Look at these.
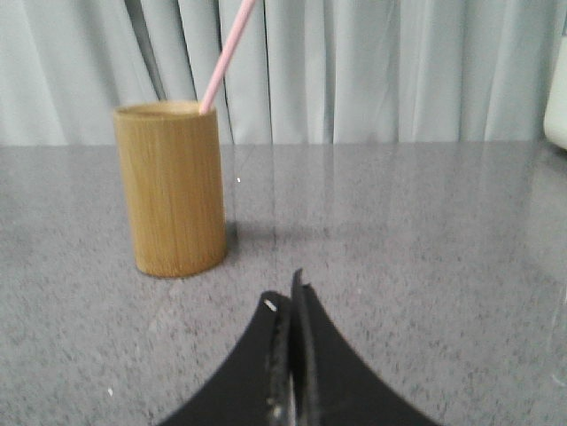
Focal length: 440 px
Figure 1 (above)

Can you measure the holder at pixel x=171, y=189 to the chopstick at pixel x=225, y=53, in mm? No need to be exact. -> 109mm.
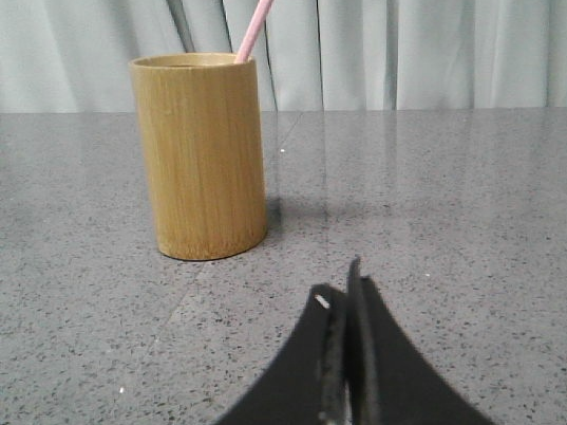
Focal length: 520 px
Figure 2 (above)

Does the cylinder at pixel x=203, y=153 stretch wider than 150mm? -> No.
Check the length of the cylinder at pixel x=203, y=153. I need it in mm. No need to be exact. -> 151mm.
